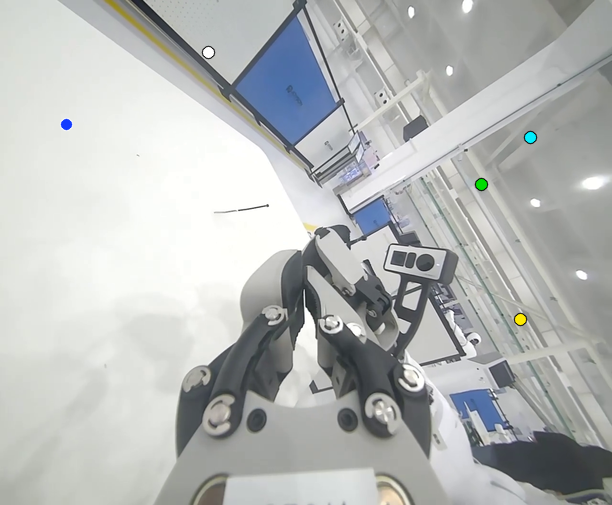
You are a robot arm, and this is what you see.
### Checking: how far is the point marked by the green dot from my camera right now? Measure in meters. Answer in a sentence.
It's 3.91 metres away.

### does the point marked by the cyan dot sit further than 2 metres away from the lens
yes

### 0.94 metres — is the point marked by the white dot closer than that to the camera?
no

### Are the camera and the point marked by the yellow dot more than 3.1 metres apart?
yes

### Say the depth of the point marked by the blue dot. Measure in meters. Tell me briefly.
Approximately 0.20 metres.

